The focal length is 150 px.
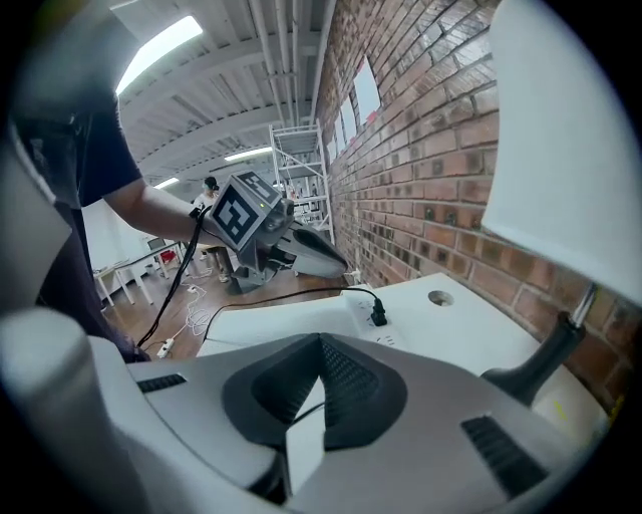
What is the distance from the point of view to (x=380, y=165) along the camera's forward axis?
583mm

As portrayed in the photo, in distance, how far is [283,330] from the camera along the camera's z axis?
0.27 meters

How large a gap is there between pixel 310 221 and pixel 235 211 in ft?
6.56

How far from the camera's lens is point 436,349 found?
17.2cm

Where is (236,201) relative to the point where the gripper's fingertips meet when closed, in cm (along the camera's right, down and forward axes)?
(-8.4, -11.1, 4.0)

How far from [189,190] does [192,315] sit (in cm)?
453.7

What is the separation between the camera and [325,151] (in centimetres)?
159.5

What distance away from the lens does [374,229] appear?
0.78 meters

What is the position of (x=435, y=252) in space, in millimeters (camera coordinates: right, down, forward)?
(337, -6, 379)

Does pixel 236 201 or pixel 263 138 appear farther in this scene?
pixel 263 138

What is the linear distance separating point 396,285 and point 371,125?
2.291ft

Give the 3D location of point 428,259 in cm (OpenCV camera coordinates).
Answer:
(33.7, 1.5, 41.1)

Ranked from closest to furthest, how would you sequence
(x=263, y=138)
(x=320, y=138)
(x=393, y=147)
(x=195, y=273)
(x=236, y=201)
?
(x=236, y=201) → (x=393, y=147) → (x=320, y=138) → (x=195, y=273) → (x=263, y=138)

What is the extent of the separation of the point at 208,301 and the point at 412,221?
7.328 feet

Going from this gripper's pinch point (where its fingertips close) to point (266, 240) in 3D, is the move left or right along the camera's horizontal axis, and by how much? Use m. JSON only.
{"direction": "left", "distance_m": 0.056}

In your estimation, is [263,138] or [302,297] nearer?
[302,297]

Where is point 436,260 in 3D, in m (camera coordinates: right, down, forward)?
(0.340, 0.017, 0.377)

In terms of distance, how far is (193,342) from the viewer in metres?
1.03

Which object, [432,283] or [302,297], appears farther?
[302,297]

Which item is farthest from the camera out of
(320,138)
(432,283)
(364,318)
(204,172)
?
(204,172)

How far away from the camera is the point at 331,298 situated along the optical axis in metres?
0.34

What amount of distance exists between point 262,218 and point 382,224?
644 millimetres

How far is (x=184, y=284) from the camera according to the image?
2134 mm

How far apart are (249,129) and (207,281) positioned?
2864mm

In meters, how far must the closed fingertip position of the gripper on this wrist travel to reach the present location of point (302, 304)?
0.24

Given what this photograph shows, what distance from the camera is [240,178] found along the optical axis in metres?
0.15

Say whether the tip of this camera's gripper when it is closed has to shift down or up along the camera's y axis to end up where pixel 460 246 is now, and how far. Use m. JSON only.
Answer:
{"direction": "up", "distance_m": 0.073}
